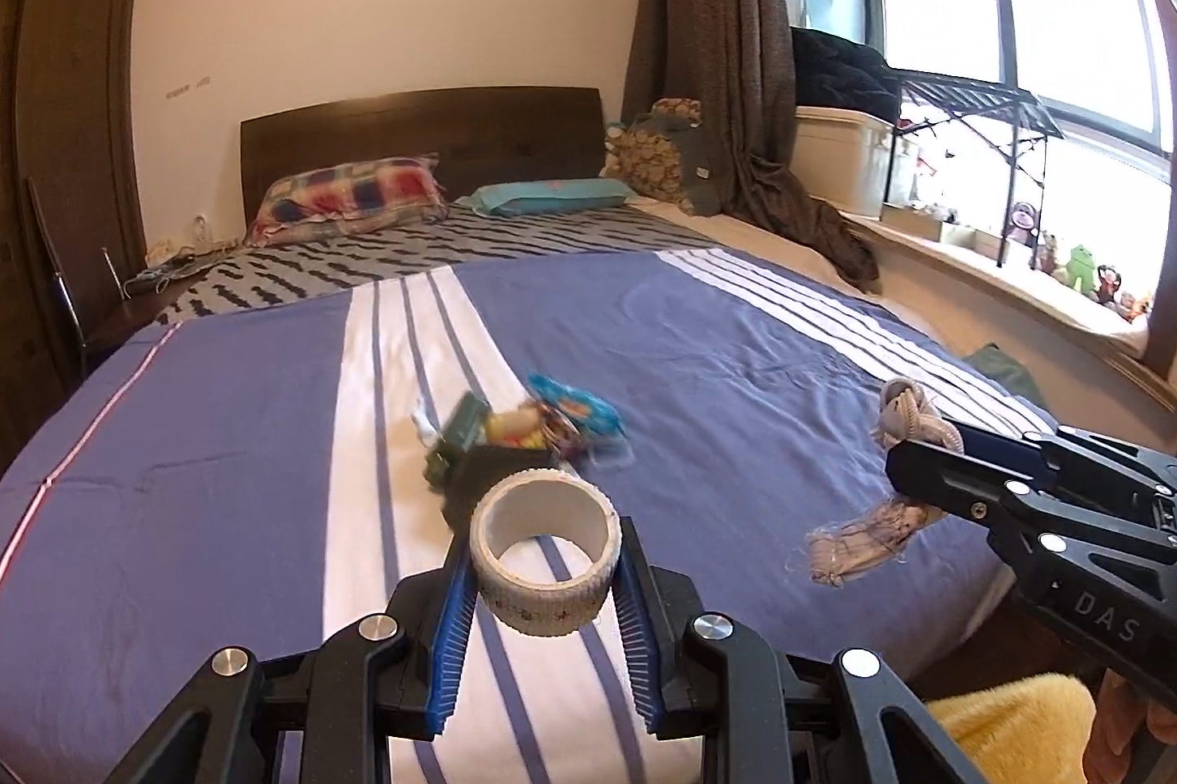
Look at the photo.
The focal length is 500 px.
Input: Any idea how wide the white tape roll at pixel (526, 506) is?
Output: 3.1 centimetres
Input: Quick one: depth of the white tape roll at pixel (526, 506)?
Output: 12.1 centimetres
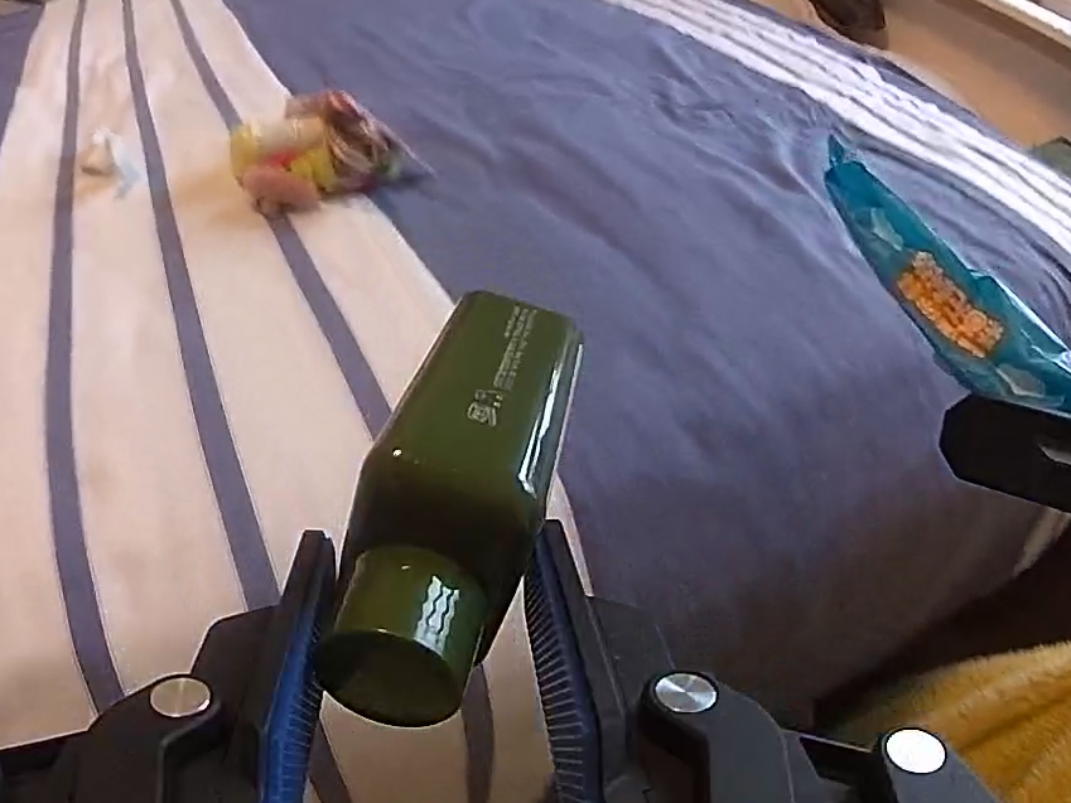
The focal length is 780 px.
Input: Any idea how wide the green bottle at pixel (457, 478) is?
Output: 2.5 centimetres
Input: Quick one: depth of the green bottle at pixel (457, 478)?
Output: 10.2 centimetres
